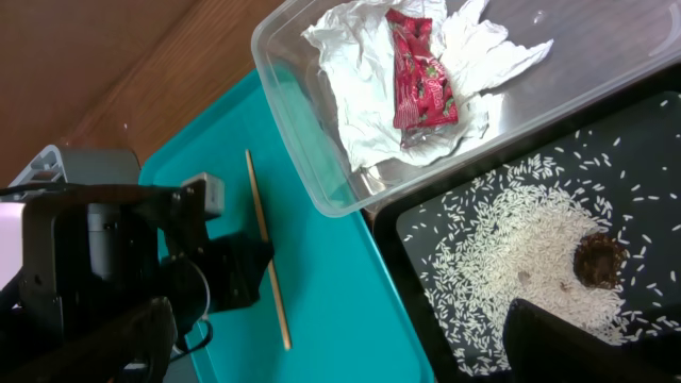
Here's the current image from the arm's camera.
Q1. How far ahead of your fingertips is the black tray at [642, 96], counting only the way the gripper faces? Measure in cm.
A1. 19.9

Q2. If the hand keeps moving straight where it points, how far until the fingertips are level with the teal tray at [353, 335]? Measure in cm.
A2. 19.6

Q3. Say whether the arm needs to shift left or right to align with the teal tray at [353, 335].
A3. right

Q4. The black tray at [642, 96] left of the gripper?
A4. no

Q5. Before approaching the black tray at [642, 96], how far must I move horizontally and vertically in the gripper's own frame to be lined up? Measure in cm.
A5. right by 23.3 / up by 2.8

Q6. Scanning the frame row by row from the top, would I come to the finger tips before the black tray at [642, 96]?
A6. no

